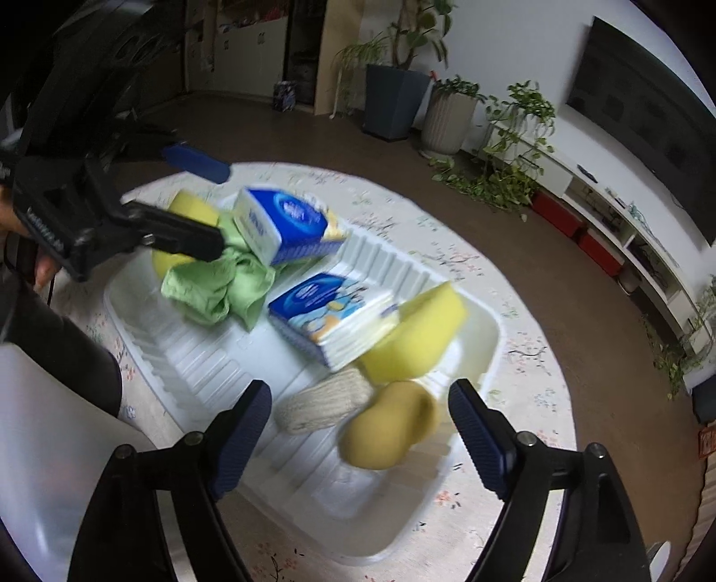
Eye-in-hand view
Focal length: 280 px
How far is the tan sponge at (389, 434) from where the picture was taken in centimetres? around 12.8cm
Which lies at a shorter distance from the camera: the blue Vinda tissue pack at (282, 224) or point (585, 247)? the blue Vinda tissue pack at (282, 224)
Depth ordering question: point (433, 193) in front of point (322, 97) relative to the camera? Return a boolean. true
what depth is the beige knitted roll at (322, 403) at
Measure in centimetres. around 14.7cm
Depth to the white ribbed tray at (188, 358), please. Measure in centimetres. around 16.5cm
